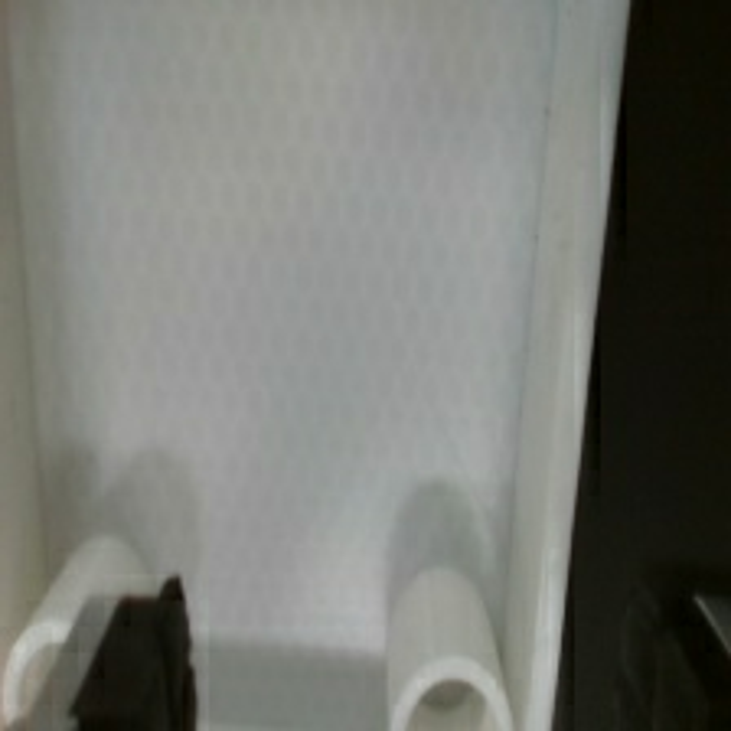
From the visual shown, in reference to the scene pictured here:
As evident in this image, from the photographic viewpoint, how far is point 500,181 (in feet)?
0.45

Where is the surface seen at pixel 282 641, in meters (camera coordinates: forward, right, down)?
(0.161, -0.028, 0.049)

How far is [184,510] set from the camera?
0.15 metres

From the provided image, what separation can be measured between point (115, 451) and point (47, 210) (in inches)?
1.63

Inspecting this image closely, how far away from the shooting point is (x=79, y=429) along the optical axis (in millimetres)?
149

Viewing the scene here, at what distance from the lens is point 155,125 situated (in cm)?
13.6

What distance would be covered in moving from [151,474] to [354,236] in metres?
0.07

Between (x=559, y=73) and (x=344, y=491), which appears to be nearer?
(x=559, y=73)

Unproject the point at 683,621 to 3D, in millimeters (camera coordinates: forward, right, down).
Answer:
(74, 45, 21)

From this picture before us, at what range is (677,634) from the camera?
0.07 m

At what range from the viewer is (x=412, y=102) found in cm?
13.4

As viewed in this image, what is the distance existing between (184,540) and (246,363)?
0.04m

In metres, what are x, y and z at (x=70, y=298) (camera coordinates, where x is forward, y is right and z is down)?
(0.143, -0.083, -0.010)

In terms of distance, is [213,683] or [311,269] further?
[213,683]

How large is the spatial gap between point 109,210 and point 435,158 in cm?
8.8

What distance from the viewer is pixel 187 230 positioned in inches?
5.51

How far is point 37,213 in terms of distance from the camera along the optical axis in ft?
0.46

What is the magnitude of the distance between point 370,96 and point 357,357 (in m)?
0.04

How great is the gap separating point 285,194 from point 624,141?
90 mm

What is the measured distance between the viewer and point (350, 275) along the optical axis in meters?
0.14

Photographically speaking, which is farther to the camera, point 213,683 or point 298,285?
point 213,683
